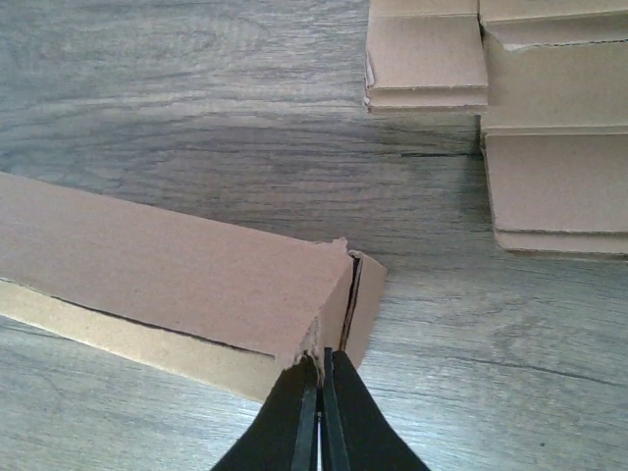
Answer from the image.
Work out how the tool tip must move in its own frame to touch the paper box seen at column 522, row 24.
3.9 inches right, 3.4 inches up, 5.6 inches forward

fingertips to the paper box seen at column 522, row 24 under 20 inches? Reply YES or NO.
YES

